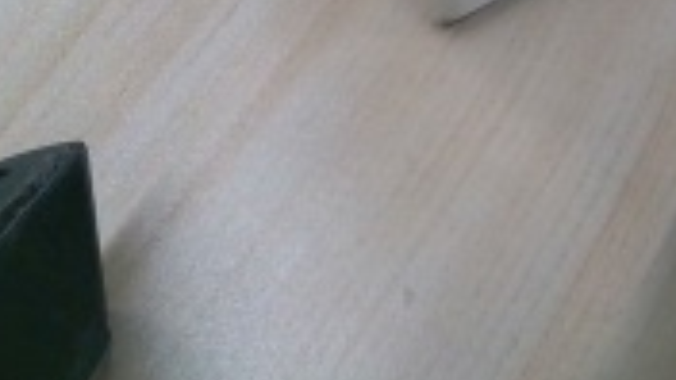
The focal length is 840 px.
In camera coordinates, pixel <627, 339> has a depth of 0.101 metres.
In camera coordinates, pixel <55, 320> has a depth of 0.081 metres.
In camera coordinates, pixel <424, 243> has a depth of 0.107 metres.
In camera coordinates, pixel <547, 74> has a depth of 0.116 metres.
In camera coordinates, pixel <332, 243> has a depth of 0.108 metres.
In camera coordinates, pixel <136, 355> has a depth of 0.103 metres.
